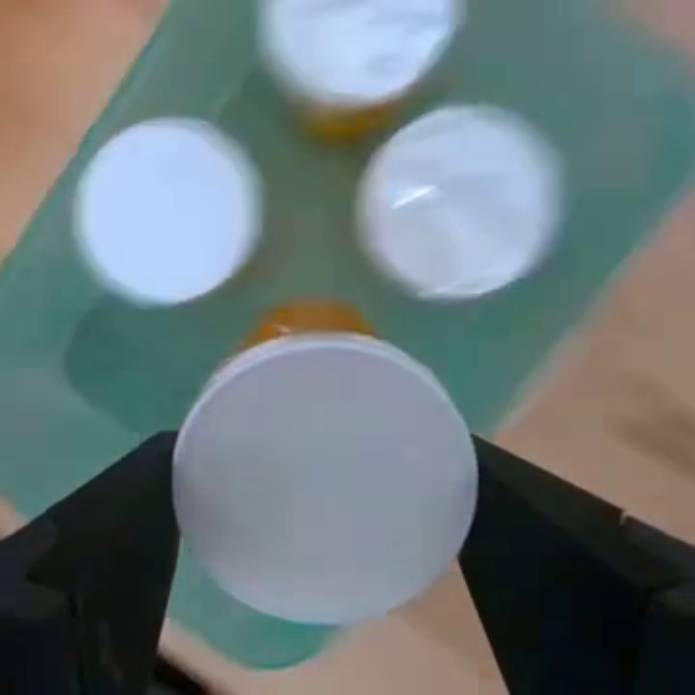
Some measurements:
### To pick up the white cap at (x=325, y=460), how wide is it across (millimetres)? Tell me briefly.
43 mm

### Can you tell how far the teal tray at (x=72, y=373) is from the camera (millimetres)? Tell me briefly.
About 232 mm from the camera.

